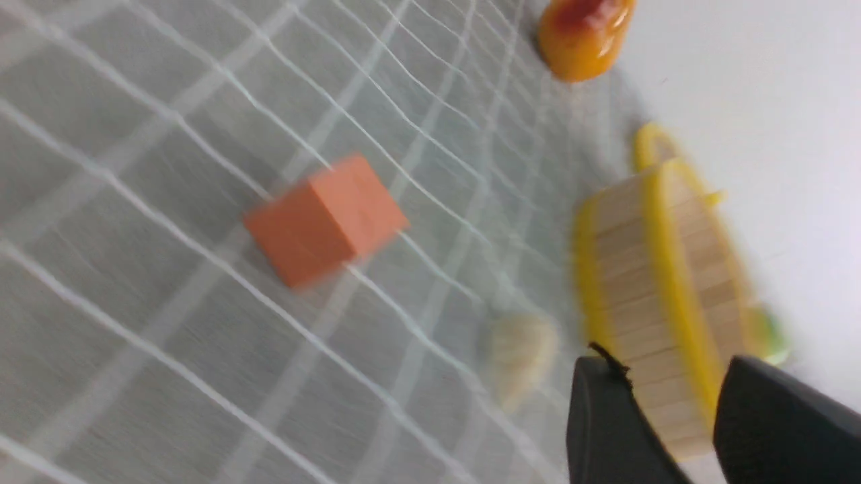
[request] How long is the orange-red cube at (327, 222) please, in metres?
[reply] 0.049
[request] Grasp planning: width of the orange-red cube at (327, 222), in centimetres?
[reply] 3.1
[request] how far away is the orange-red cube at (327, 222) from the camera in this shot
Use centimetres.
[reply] 20.0
